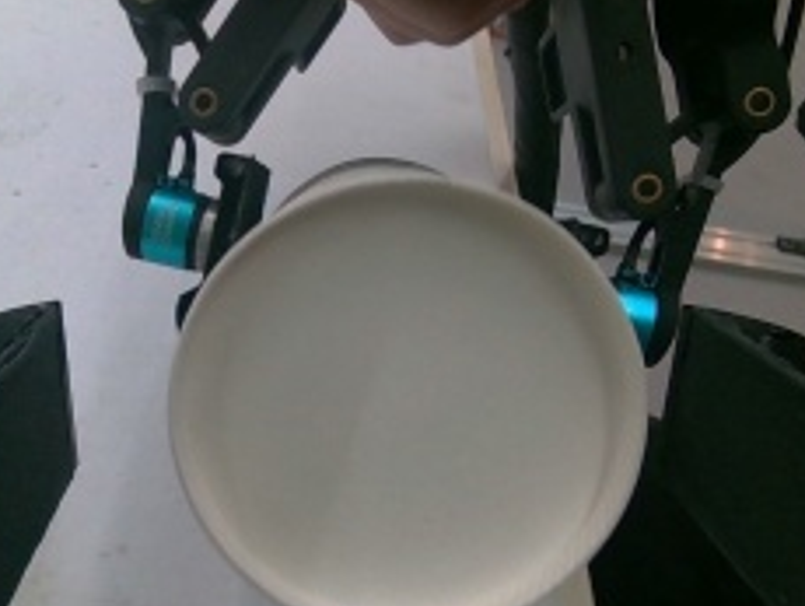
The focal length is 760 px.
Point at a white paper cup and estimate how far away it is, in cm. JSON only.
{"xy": [407, 394], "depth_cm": 8.2}
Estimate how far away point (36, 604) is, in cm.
19.9
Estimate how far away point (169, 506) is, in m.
0.220
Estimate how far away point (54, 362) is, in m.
0.097
